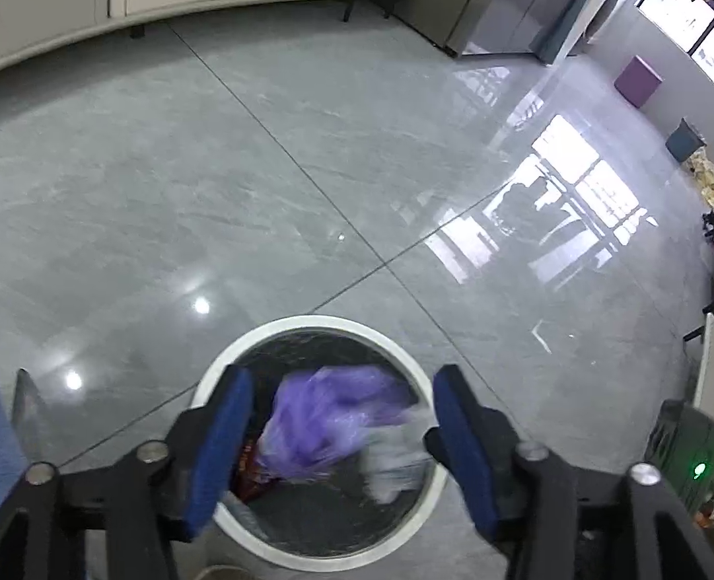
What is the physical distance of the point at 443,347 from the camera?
2.587 feet

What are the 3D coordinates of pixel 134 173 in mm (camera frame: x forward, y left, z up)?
(719, 457, 235)

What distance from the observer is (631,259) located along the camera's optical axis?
1.248 m

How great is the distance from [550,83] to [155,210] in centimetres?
205.5

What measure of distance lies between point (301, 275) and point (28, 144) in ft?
2.322

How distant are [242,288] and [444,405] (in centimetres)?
63.0

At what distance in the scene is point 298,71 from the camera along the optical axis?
3.467 ft

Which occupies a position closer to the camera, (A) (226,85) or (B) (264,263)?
(B) (264,263)

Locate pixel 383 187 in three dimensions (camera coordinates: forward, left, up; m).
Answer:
(0.938, -0.063, 0.242)

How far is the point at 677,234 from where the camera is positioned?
1588 mm

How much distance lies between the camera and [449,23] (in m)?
1.351

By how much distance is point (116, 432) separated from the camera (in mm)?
511

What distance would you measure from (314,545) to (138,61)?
116.7cm

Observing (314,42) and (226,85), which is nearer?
(226,85)

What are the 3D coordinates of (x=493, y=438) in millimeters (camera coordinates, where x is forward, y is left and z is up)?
(88, -32, -35)

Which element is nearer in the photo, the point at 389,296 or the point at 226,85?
the point at 389,296

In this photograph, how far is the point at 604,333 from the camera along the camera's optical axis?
0.995 metres

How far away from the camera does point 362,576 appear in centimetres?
53.0

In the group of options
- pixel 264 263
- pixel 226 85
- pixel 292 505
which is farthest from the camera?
pixel 226 85

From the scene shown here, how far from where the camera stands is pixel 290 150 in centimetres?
89.3

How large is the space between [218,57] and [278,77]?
0.191 metres

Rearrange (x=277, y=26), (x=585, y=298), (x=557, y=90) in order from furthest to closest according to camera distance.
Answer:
(x=557, y=90)
(x=277, y=26)
(x=585, y=298)

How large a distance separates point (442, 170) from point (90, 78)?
3.250 ft
